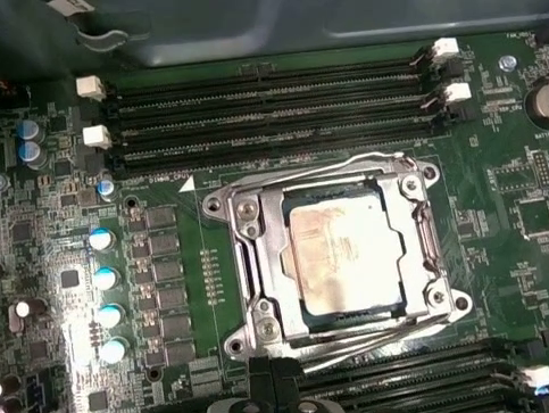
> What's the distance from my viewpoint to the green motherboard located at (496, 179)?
0.205 m
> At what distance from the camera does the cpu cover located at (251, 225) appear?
0.179 m
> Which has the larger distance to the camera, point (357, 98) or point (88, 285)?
point (357, 98)
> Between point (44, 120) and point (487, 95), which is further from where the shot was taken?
point (487, 95)
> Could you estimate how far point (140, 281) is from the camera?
0.171 m
